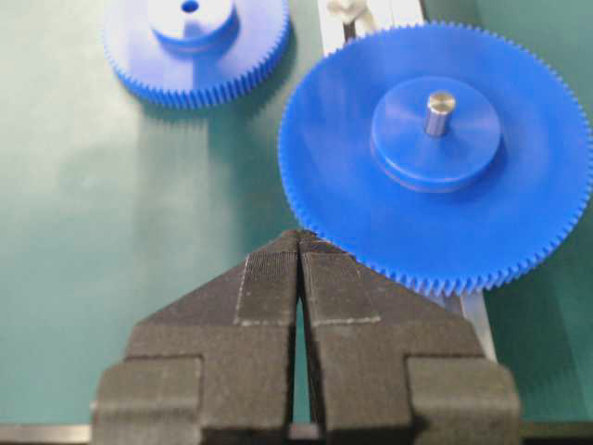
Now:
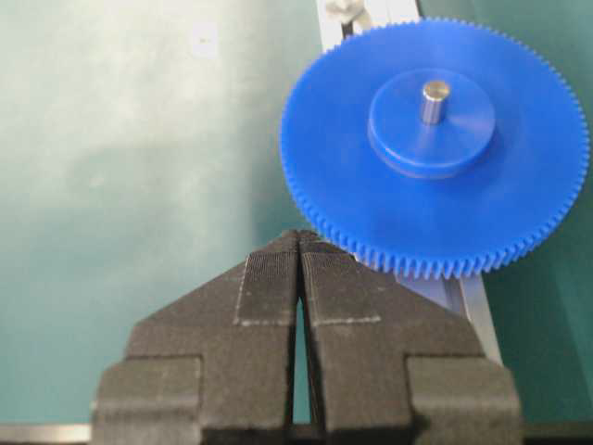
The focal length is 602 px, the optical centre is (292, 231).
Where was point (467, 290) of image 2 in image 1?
[467, 306]
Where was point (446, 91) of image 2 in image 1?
[451, 104]
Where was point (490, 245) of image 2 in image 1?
[493, 264]
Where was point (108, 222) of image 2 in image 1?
[101, 224]
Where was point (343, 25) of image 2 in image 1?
[344, 24]
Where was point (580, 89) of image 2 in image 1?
[585, 97]
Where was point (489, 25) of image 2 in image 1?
[496, 31]
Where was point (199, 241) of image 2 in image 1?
[194, 247]
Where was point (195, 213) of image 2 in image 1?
[190, 218]
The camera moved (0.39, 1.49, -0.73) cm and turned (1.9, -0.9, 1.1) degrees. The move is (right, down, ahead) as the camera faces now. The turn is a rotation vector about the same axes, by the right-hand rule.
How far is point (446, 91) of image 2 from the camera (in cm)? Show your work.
Same point in image 1: (451, 104)
Lens distortion: small
With the camera's turn undone = (451, 104) rotated by (-1.9, 0.9, -1.1) degrees = (458, 121)
Shift in y = 121 - 91 = 30 px
Pixels from centre = 121 - 231 = -110 px
Depth = (focal length * move down - pixels from centre * move ahead) / shift = (602 * 1.49 - (-110) * (-0.73)) / 30 = (896.98 - 80.3) / 30 = 816.68 / 30 = 27.2 cm
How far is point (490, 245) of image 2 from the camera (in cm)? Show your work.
Same point in image 1: (493, 264)
Lens distortion: small
With the camera's turn undone = (493, 264) rotated by (-1.9, 0.9, -1.1) degrees = (505, 280)
Shift in y = 280 - 245 = 35 px
Pixels from centre = 280 - 231 = 49 px
Depth = (focal length * move down - pixels from centre * move ahead) / shift = (602 * 1.49 - 49 * (-0.73)) / 35 = (896.98 - (-35.77)) / 35 = 932.75 / 35 = 26.6 cm
